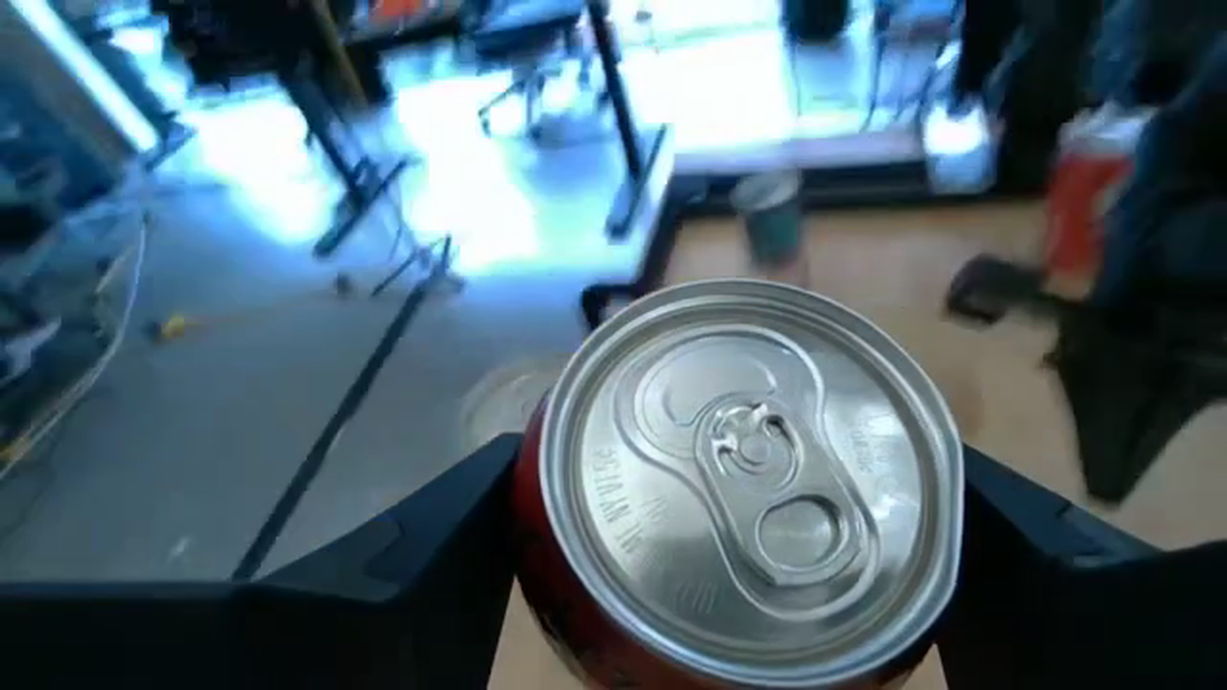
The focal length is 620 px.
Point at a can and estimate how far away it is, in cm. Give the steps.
Position in the image: (739, 480)
Opposite edges: (514, 483), (961, 483)
Size in pixels = 961 - 514 = 447 px
Physical size ≈ 5.8 cm
Depth = focal length · physical size / size in pixels = 620 · 5.8 / 447 = 8.0 cm
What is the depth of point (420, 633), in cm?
6.4
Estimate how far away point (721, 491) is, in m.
0.08
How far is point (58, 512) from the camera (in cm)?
193.4
